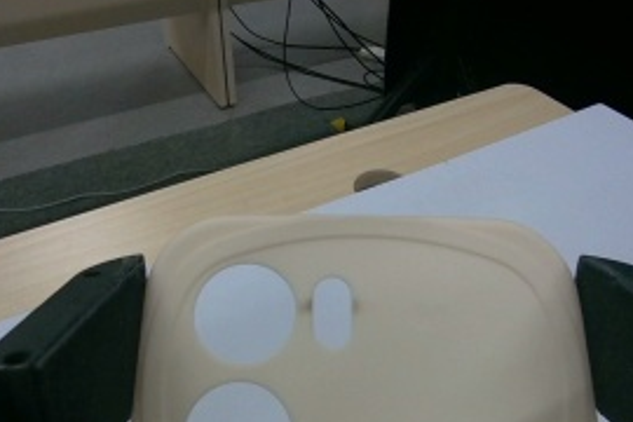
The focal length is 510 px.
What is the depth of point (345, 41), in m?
2.076
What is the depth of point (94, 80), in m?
1.853
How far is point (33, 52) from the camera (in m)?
2.004
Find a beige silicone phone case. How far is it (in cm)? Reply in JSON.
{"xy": [395, 411], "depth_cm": 8.5}
